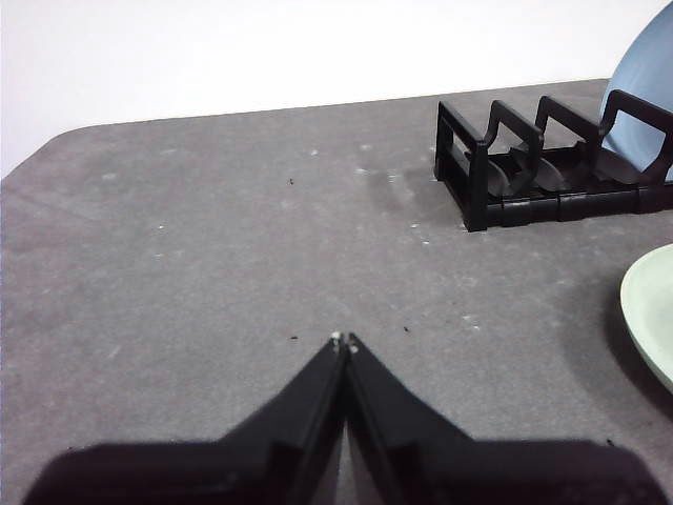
1. the depth at the green plate @ (650, 315)?
(A) 0.296 m
(B) 0.162 m
A
2. The spot at (359, 66) vs the spot at (647, 189), which is nearer the lens?
(A) the spot at (647, 189)
(B) the spot at (359, 66)
A
3. Relative to the camera, is the spot at (572, 73) farther off than the spot at (191, 245)?
(A) No
(B) Yes
B
4. How far would I have to move to get from the spot at (359, 66) to the spot at (647, 189) in a straight line?
(A) 0.318 m
(B) 0.447 m
B
5. distance from the spot at (67, 347) to the green plate @ (650, 315)?
(A) 0.657 m
(B) 0.117 m
(C) 0.208 m
(D) 0.370 m
D
